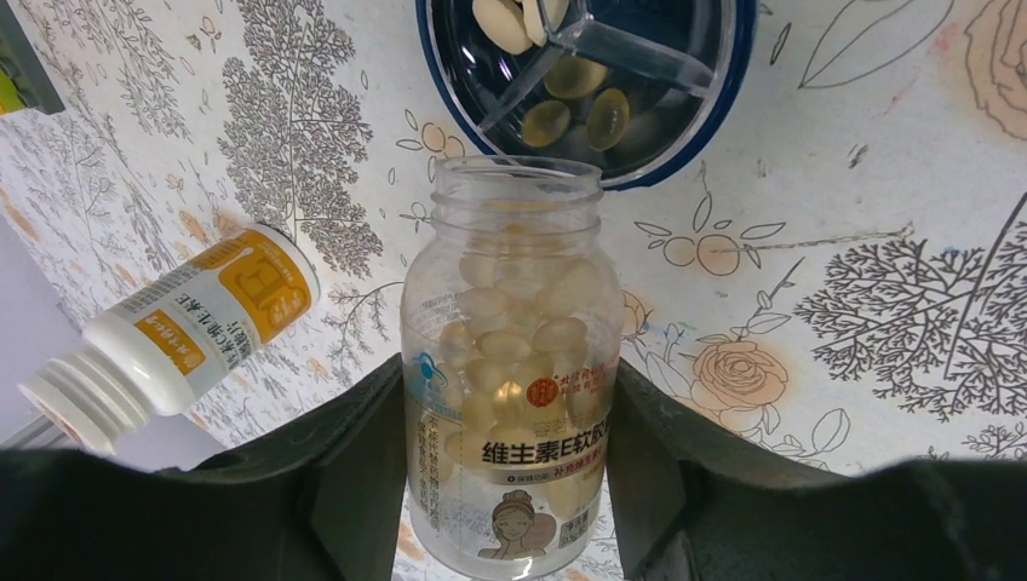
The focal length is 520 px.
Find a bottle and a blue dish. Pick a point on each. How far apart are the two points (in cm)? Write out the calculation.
Bottle: at (511, 309), depth ≈ 10.0 cm
Blue dish: at (675, 118), depth ≈ 11.2 cm
Offset across the image ≈ 5.4 cm
Depth offset = 11.2 - 10.0 = 1.2 cm
Distance = √(offset across the image² + depth offset²) = √(5.4² + 1.2²) = 5.5 cm
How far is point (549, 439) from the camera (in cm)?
10.8
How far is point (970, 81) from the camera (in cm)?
9.2
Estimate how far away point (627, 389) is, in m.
0.11
